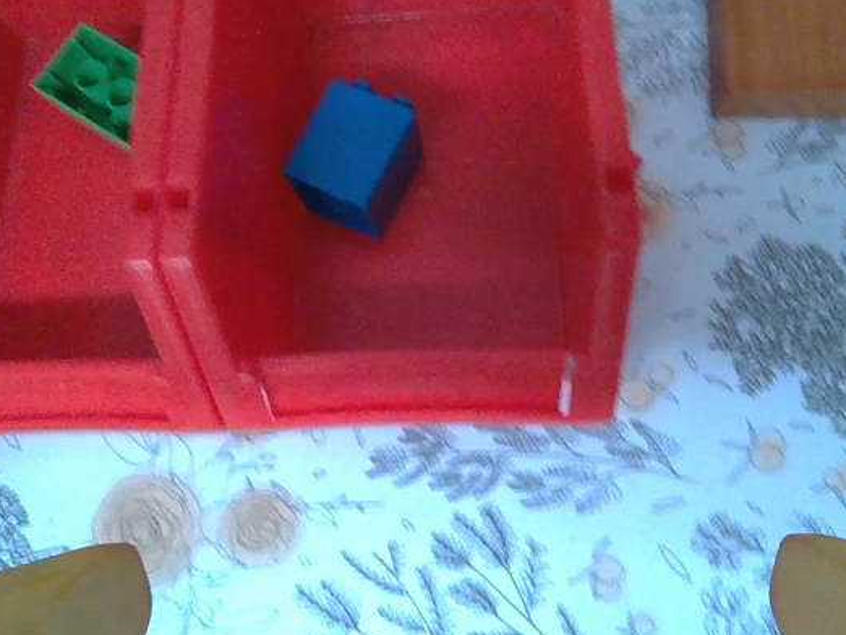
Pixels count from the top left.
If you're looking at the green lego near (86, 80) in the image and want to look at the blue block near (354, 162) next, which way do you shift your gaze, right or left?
Right
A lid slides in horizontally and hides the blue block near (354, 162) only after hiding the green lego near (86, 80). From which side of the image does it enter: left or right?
Left
